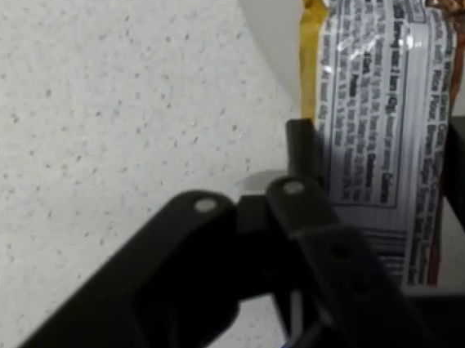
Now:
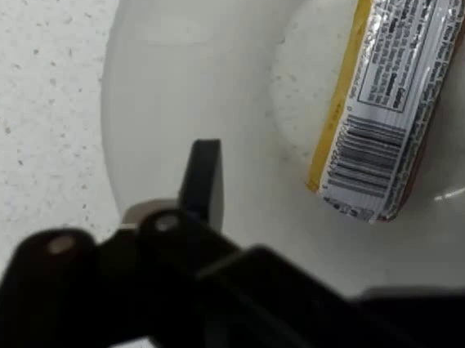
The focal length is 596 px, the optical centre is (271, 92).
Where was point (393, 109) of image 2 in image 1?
moved
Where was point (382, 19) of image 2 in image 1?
moved
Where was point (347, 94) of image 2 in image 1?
moved
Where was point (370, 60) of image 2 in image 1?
moved
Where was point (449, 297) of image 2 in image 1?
on the gripper
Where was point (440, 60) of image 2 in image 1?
moved
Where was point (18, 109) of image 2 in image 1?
out of view
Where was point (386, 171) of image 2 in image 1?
moved
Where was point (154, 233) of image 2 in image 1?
on the gripper
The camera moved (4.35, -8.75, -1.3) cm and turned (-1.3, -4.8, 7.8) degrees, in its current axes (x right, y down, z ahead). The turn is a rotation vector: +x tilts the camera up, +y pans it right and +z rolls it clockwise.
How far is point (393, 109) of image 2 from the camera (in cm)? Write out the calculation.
Match in image 1: it moved, so can't triangulate
Depth by eye ~ 21.2 cm
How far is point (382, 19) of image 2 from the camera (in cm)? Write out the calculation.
Match in image 1: it moved, so can't triangulate
Depth by eye ~ 20.6 cm
